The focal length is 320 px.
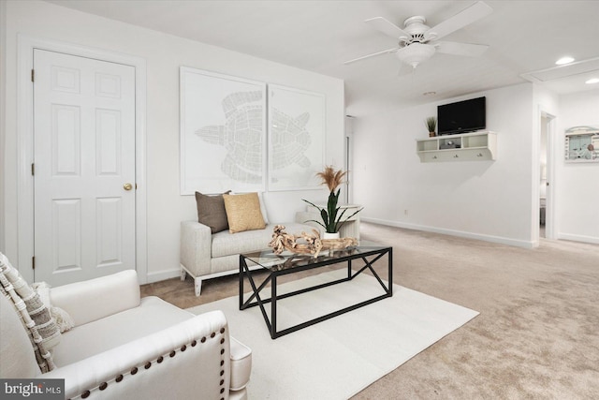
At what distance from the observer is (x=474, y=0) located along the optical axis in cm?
256

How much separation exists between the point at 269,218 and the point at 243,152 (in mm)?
878

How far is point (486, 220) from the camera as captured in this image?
533cm

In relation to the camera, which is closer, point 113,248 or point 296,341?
point 296,341

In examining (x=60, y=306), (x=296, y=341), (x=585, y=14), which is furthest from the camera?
(x=585, y=14)

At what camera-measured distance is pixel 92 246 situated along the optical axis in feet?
9.52

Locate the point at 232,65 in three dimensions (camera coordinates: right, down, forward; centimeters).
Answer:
(-77, -154, 366)

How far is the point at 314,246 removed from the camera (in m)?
2.42

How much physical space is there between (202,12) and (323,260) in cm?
236

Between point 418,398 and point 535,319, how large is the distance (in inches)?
56.4

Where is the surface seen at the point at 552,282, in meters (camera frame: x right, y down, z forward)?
(2.53, 0.82, 3.19)

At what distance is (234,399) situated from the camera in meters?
1.08

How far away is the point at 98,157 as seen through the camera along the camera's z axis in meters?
2.91

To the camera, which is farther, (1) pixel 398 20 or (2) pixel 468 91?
(2) pixel 468 91

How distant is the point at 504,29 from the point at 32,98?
4.22 m

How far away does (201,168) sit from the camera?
11.3 feet

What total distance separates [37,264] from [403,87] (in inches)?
200

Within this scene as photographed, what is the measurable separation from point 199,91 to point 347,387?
10.0 ft

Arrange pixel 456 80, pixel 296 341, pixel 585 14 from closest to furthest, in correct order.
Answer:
pixel 296 341 → pixel 585 14 → pixel 456 80

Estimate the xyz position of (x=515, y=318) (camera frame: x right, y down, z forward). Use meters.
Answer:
(1.58, 0.87, 2.34)

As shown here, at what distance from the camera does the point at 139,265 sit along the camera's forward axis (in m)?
3.14

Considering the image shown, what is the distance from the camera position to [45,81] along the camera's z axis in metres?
2.65
